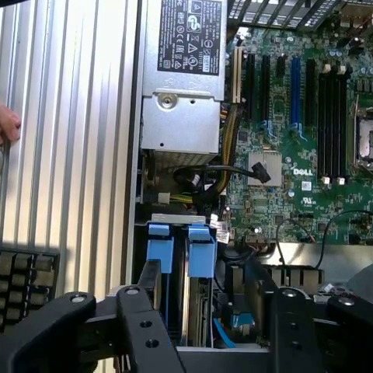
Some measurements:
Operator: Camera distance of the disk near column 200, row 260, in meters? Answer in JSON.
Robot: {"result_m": 0.248}
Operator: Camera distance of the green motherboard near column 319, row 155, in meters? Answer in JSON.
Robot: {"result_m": 0.409}
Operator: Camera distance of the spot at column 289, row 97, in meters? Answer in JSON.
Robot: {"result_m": 0.413}
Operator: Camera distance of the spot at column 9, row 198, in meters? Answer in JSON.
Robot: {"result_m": 0.390}
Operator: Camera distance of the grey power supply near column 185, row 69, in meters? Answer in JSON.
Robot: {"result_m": 0.248}
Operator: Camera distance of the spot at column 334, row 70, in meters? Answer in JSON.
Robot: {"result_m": 0.409}
